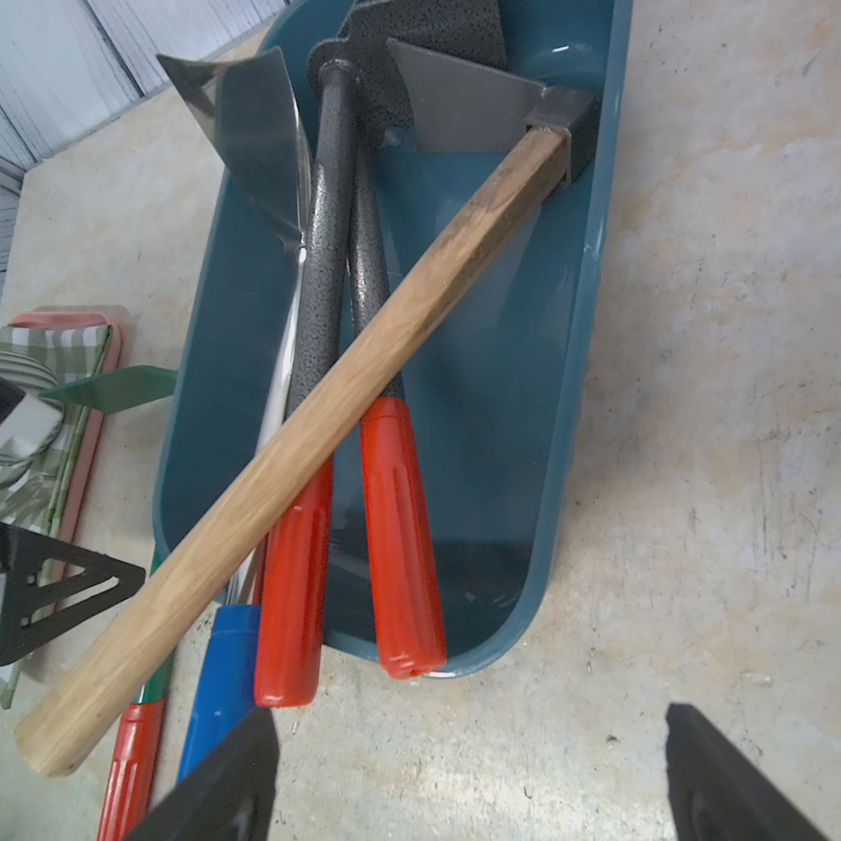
Operator: What tool-frame translation puts the tip on the blade near <239, 94>, in centimeters?
Robot: 13.1 centimeters to the left, 13.2 centimeters up, 24.4 centimeters forward.
